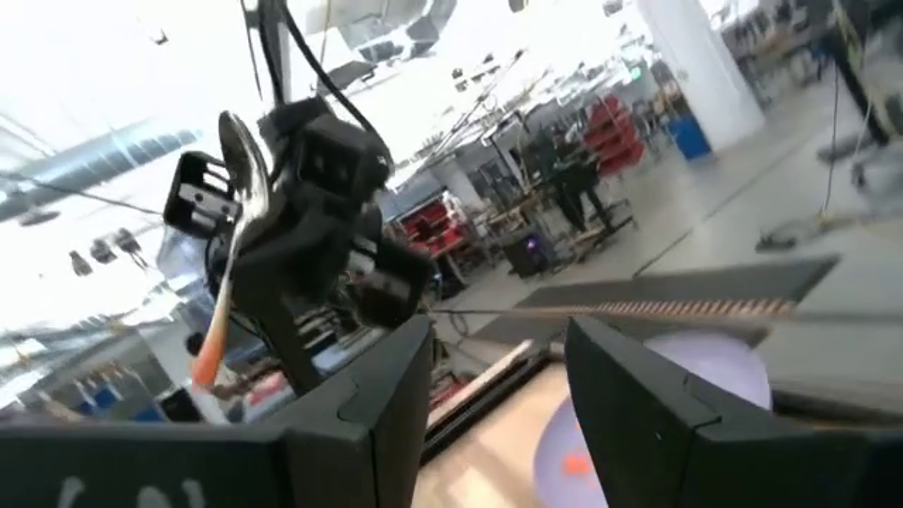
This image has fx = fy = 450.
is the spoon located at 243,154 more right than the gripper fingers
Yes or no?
No
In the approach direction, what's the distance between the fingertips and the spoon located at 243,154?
Around 8.5 in
